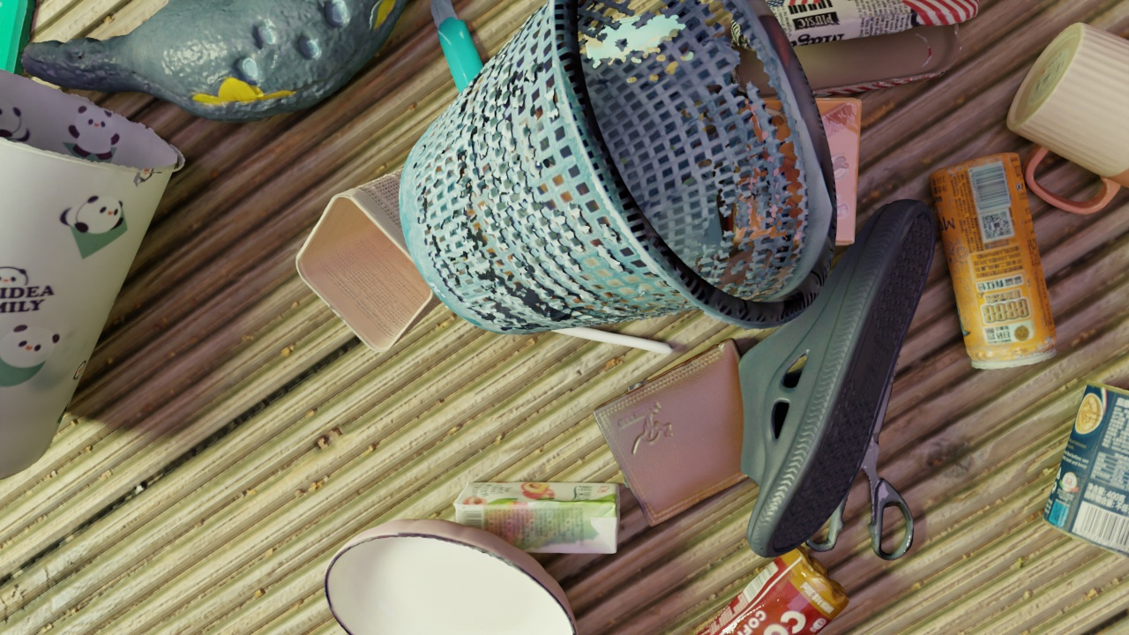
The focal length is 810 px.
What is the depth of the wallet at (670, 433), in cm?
61.6
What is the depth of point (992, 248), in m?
0.55
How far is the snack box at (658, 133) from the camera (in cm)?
59.1
